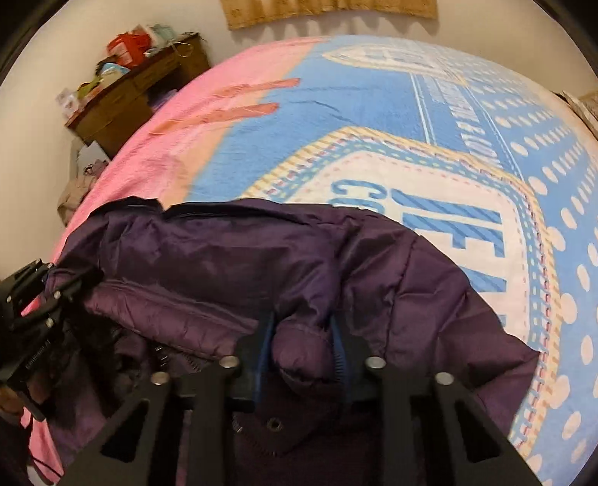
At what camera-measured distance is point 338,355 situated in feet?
0.275

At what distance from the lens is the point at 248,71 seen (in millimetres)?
475

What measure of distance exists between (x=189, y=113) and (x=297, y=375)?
1.616 feet

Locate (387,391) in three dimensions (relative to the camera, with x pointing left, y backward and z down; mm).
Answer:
(-27, -57, 45)

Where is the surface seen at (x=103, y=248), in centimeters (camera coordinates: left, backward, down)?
(16.7, -14.8, 0.1)

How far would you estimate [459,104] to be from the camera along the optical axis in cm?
25.9

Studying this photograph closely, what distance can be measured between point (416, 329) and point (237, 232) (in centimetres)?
11.5

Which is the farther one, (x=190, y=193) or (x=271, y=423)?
(x=190, y=193)

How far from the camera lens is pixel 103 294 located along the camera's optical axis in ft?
0.451

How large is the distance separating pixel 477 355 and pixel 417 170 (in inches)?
6.75

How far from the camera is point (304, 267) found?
11.6cm

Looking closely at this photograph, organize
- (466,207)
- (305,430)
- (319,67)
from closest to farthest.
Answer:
(305,430) → (466,207) → (319,67)

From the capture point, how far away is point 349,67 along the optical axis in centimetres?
37.4

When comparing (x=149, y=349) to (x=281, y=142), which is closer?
(x=149, y=349)

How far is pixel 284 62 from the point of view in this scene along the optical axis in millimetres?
460

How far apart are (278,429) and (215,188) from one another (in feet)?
0.765

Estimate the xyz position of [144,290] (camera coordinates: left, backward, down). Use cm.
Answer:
(11.2, -14.0, 3.3)

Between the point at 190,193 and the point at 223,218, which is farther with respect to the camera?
the point at 190,193

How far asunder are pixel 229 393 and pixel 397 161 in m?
0.229

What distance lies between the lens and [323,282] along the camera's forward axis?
113mm

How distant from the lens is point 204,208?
148 mm

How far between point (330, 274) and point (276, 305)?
0.032 metres

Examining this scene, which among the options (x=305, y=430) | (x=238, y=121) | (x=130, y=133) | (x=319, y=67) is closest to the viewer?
(x=305, y=430)
